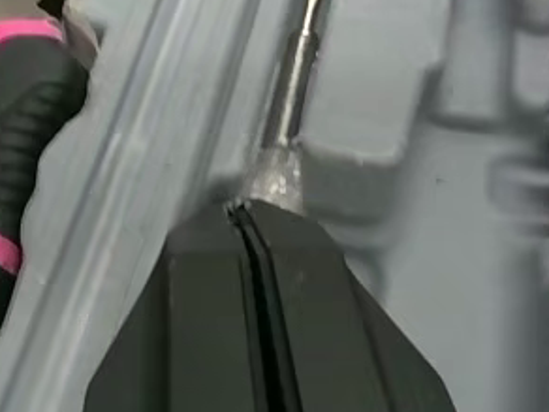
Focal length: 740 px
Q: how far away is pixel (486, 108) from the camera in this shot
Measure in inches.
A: 4.9 in
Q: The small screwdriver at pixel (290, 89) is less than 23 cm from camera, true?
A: yes
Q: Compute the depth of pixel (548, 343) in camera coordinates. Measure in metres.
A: 0.105 m
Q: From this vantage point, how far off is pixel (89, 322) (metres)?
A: 0.103 m
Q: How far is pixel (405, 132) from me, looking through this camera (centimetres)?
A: 11.6 cm
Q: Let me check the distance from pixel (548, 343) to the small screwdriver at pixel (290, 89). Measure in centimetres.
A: 5.4 cm
